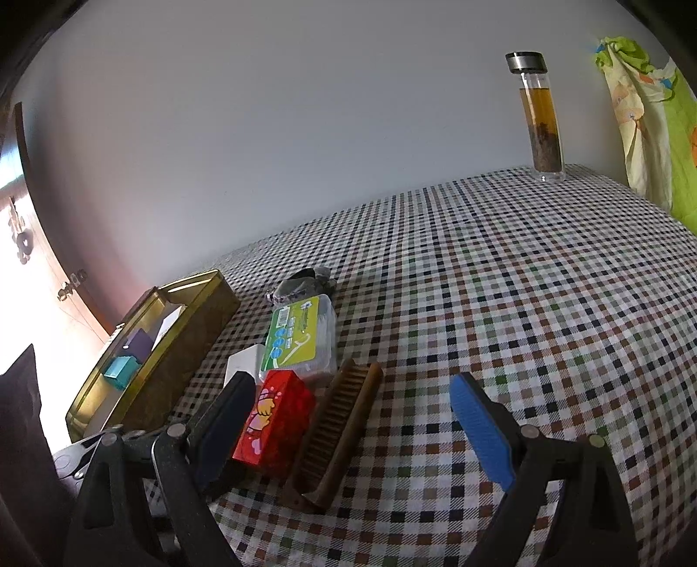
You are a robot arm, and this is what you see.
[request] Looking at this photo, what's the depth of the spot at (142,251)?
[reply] Looks like 59.0 cm.
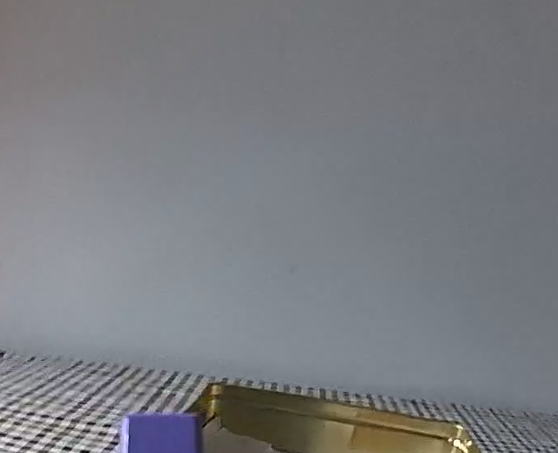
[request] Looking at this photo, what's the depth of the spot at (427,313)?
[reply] Looks like 57.4 cm.
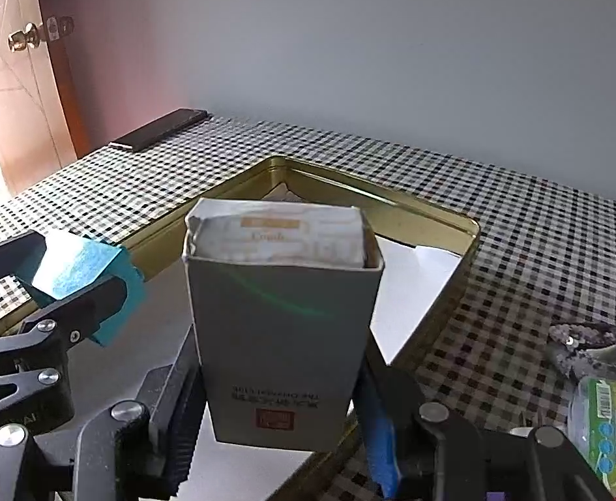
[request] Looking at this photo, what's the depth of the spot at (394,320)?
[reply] Looks like 25.2 cm.
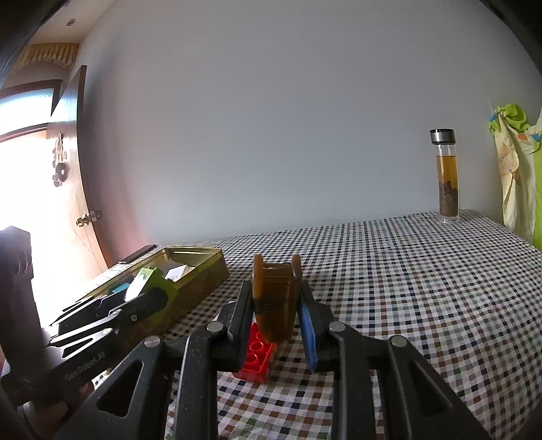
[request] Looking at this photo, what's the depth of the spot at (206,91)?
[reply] Looks like 50.4 cm.
